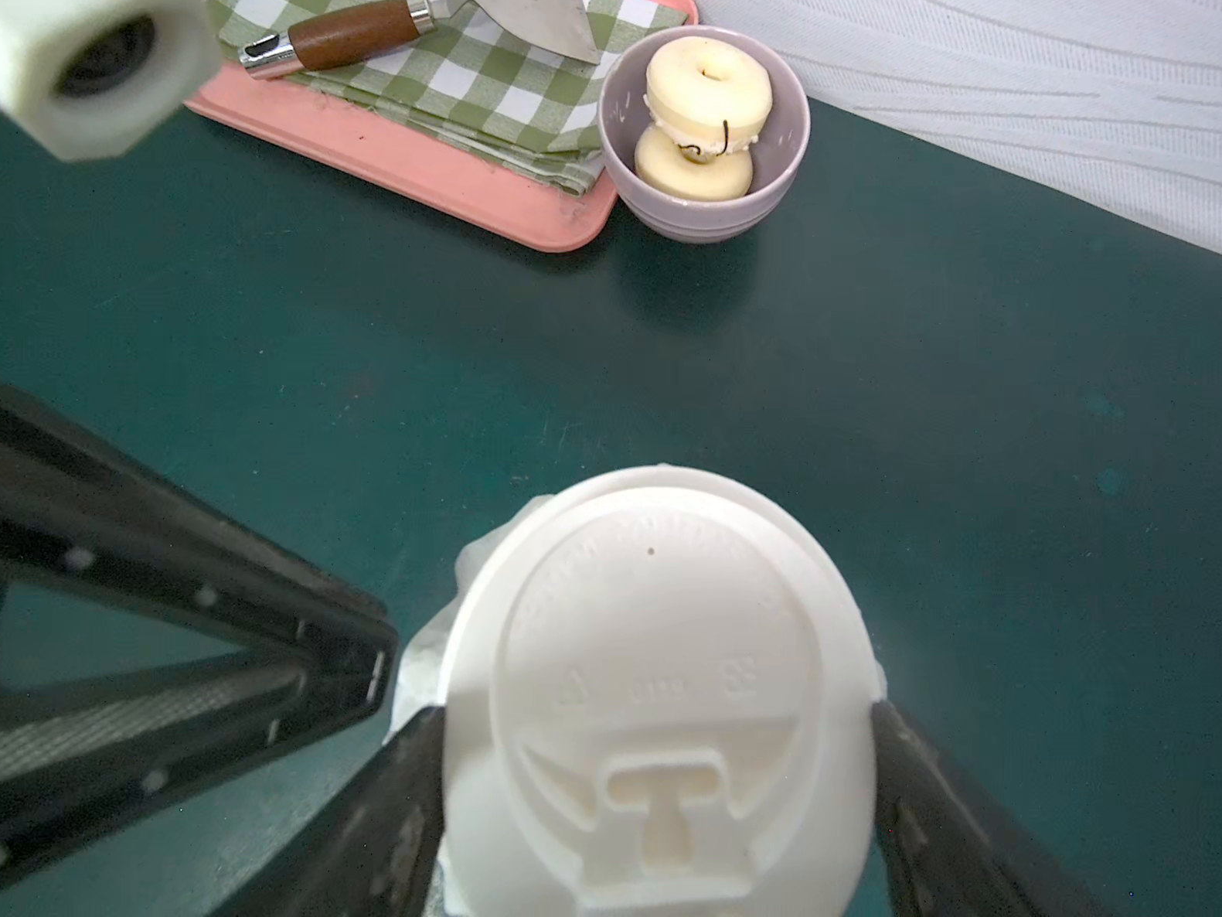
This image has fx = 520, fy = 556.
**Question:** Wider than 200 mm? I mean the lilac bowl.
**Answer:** No.

